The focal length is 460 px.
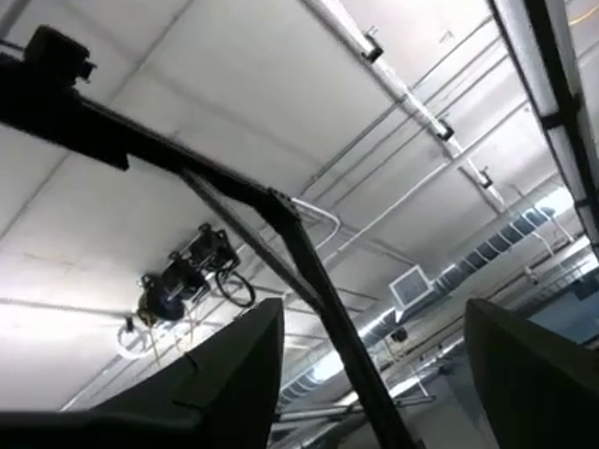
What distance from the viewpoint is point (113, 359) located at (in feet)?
11.320

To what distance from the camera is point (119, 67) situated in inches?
75.38

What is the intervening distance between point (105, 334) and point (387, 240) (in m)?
2.220

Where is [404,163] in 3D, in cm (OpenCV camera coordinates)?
(71.9, -41.4, 309.5)

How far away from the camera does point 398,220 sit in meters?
3.571

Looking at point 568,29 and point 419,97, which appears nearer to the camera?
point 568,29

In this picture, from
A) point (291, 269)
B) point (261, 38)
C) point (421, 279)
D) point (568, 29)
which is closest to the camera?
point (291, 269)

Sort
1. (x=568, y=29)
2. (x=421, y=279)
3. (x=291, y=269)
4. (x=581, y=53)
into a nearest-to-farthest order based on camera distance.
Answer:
(x=291, y=269) < (x=568, y=29) < (x=581, y=53) < (x=421, y=279)

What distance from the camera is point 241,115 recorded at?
2.327 metres

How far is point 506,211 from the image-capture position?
3.872m

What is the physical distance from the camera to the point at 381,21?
217.6cm

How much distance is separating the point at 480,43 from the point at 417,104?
0.469m

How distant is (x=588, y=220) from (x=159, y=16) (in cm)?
291.2

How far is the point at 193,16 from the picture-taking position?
1.869 m

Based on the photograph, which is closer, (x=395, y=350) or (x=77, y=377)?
(x=77, y=377)

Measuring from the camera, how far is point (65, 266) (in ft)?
8.599

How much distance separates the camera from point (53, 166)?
2127mm

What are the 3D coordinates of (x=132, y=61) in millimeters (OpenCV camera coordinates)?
(-676, -661, 1914)

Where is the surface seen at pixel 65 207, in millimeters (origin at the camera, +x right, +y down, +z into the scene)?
(-1154, -82, 2333)

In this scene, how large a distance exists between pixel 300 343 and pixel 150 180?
261.6cm

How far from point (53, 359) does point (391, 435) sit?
10.519 feet

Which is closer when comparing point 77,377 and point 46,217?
point 46,217

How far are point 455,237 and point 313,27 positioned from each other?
2559mm
